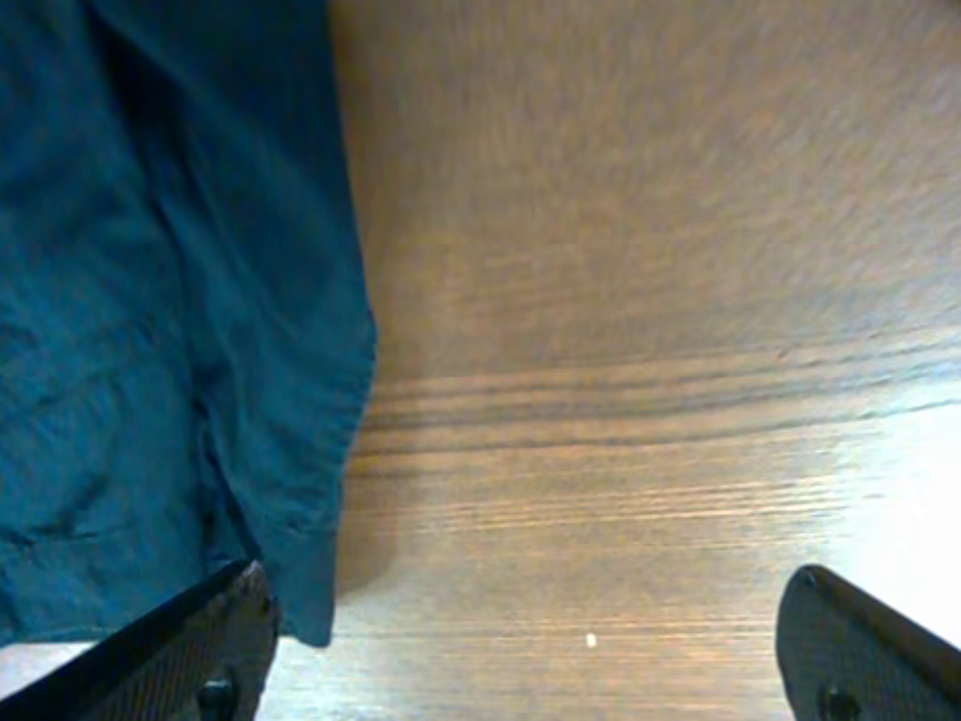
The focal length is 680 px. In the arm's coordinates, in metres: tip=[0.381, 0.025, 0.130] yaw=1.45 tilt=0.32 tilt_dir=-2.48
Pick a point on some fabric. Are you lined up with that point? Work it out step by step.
Fabric: at (121, 324)
Spot straight below the gripper: (620, 373)
Offset right in the image ≈ -0.171 m
Offset up in the image ≈ 0.014 m
Image right, in the arm's axes = (cos(yaw), sin(yaw)) = (cos(1.45), sin(1.45)) = (0.121, 0.993)
Image up, in the arm's axes = (-sin(yaw), cos(yaw)) = (-0.993, 0.121)
Move = offset right * image right + offset up * image up = -0.171 * (0.121, 0.993) + 0.014 * (-0.993, 0.121) = (-0.035, -0.168) m
Goal = tip + move = (0.381, 0.025) + (-0.035, -0.168) = (0.346, -0.143) m
Length of the move = sqrt((-0.035)^2 + (-0.168)^2) = 0.172 m
Lined up (within 0.02 m)? 0.172 >= 0.02, so no
